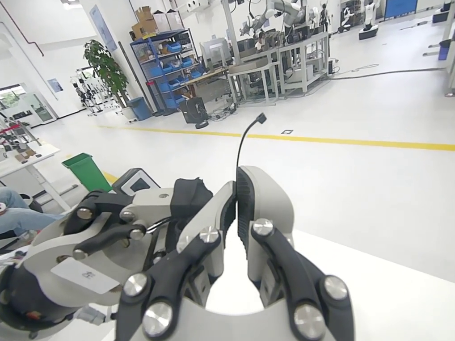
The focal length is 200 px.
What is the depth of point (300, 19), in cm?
311.4
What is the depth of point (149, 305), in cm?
6.3
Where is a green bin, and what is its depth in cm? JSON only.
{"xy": [82, 164], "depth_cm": 223.7}
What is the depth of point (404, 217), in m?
1.13
